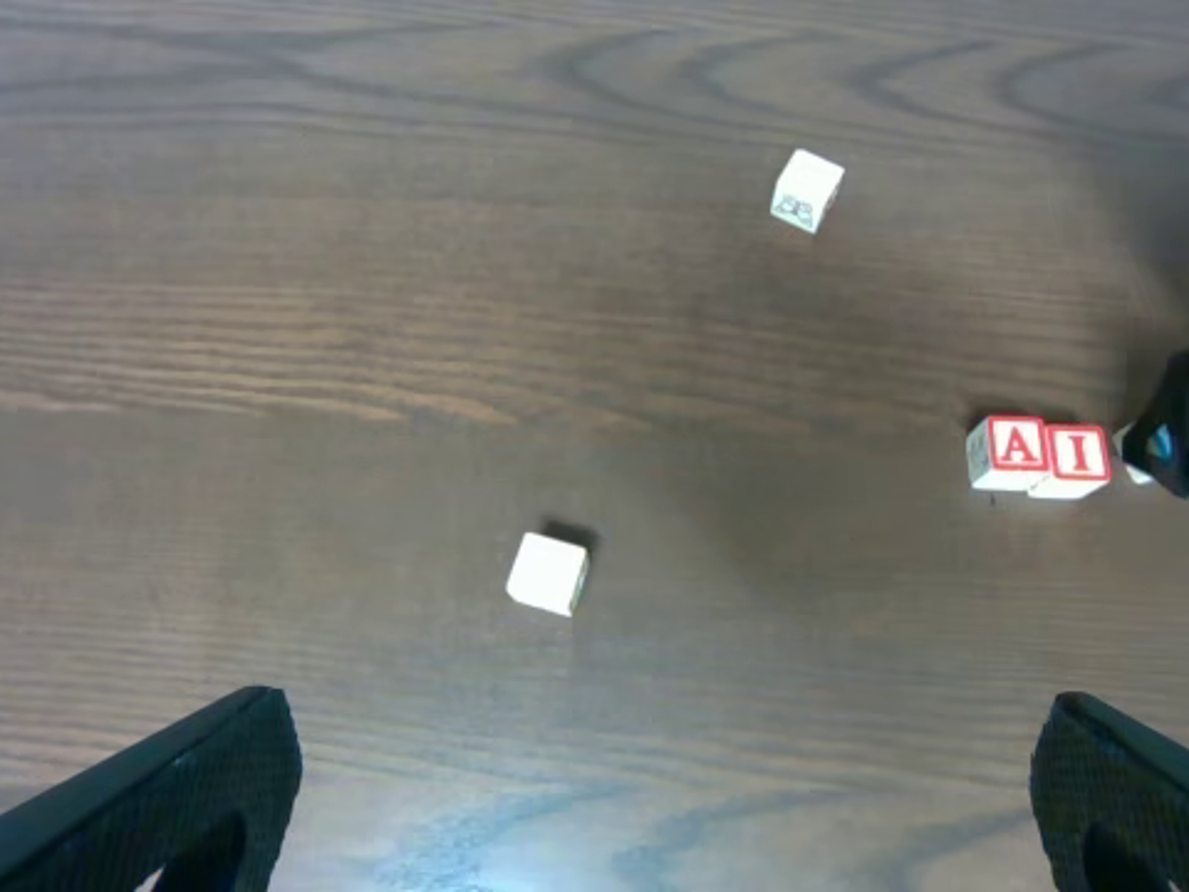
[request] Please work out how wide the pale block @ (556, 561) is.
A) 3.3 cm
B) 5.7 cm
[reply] A) 3.3 cm
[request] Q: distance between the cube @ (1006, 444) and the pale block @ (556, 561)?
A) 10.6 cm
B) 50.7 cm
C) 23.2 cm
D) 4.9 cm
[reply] C) 23.2 cm
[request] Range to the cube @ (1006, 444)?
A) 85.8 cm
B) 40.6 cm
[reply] B) 40.6 cm
